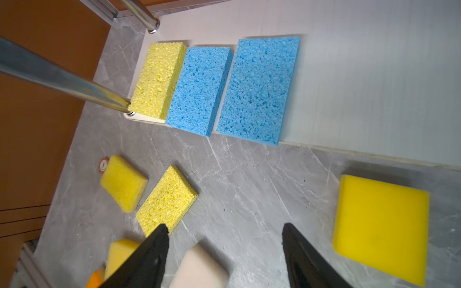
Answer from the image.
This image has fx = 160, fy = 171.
Would it be wrong to deny that the blue sponge at (x=255, y=100) is to the left of the yellow smooth sponge at (x=381, y=222), from the camera's perspective?
yes
Turning the picture a quarter turn clockwise, is the blue sponge at (x=255, y=100) then below or above the yellow smooth sponge at (x=381, y=222)?
above
